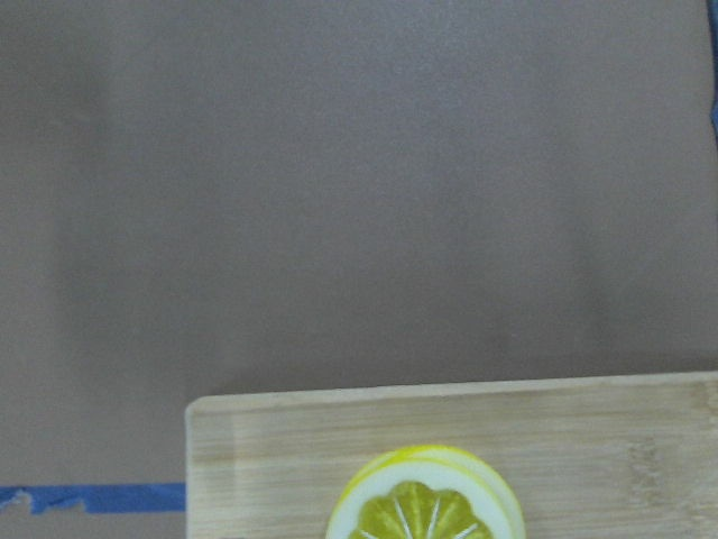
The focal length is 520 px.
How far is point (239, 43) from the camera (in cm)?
20.6
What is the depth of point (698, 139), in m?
0.207
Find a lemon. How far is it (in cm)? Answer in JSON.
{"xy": [422, 491], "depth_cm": 15.2}
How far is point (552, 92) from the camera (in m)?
0.207
